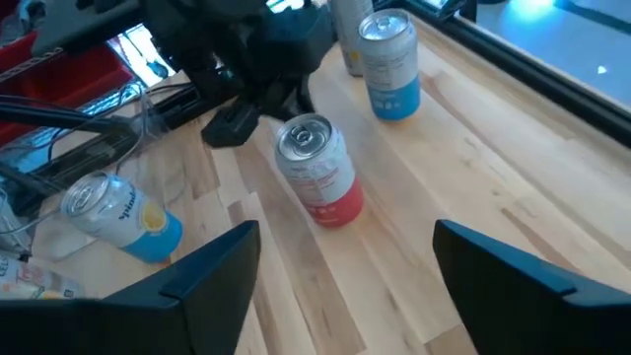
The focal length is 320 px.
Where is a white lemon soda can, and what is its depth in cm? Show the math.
Position in the image: (108, 208)
Edges: (109, 243), (136, 189)
Apparent size = sqrt((136 - 109)^2 + (243 - 189)^2) = 60 px
True size: about 6.3 cm
Depth = focal length * true size / apparent size = 320 * 6.3 / 60 = 33.6 cm
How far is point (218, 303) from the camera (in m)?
0.072
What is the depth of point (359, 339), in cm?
28.9
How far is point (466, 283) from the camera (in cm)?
8.7
